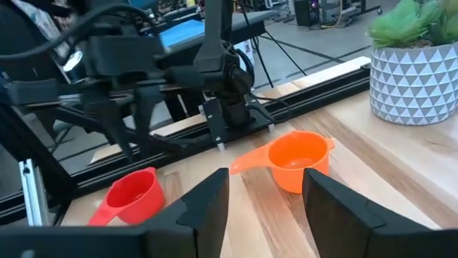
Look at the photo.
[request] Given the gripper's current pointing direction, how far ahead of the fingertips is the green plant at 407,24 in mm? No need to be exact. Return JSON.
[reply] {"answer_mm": 286}
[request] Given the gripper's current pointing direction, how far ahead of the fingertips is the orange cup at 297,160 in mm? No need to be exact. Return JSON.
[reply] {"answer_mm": 246}
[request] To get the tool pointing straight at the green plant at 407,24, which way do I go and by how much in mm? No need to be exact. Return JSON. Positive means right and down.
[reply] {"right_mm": 221, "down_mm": -86}
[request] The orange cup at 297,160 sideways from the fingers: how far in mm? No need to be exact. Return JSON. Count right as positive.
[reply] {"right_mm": 70}
